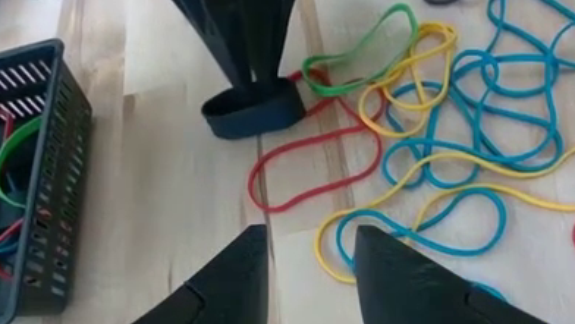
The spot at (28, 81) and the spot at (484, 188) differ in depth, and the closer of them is the spot at (484, 188).
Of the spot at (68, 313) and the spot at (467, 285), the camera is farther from the spot at (68, 313).
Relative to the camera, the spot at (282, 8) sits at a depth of 224 mm.
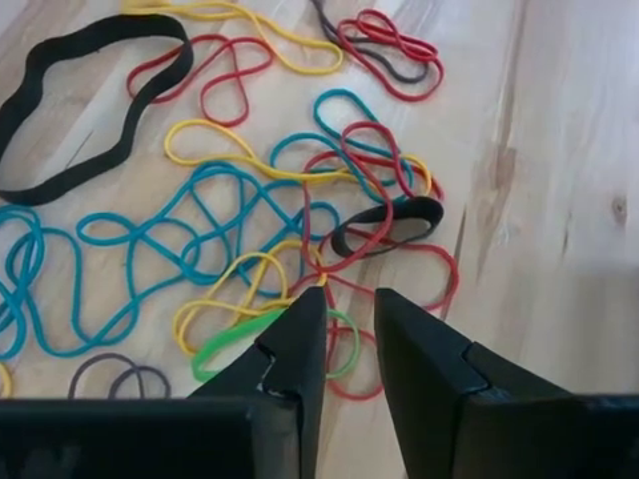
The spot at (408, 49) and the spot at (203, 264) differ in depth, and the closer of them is the spot at (203, 264).
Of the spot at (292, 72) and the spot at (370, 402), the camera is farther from the spot at (292, 72).
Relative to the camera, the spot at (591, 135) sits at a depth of 260 mm.
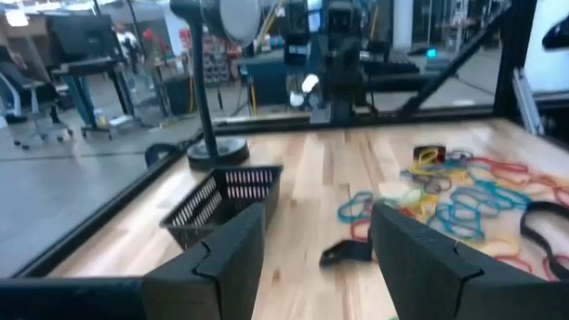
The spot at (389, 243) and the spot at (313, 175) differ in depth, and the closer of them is the spot at (389, 243).
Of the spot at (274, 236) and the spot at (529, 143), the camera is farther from the spot at (529, 143).
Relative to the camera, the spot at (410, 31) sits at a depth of 3074 mm.
